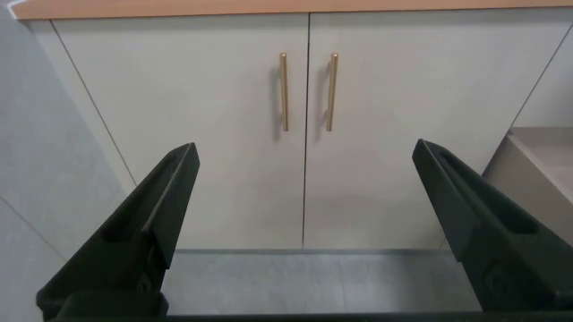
<question>If I drew a straight line from the cabinet doors near (x=376, y=152) to point (x=142, y=168), how long would it be? Roughly is fine. Answer in a sentence.</question>
<answer>Point (x=142, y=168) lies at a distance from the cabinet doors near (x=376, y=152) of about 50 cm.</answer>
<question>If I drew a straight line from point (x=372, y=86) to point (x=547, y=36), how long would it be? Roughly is fine. Answer in a sentence.</question>
<answer>Point (x=547, y=36) lies at a distance from point (x=372, y=86) of about 26 cm.</answer>
<question>If I drew a straight line from point (x=319, y=13) to point (x=78, y=228), how long would it be? Roughly is fine. Answer in a sentence.</question>
<answer>Point (x=78, y=228) lies at a distance from point (x=319, y=13) of about 58 cm.</answer>
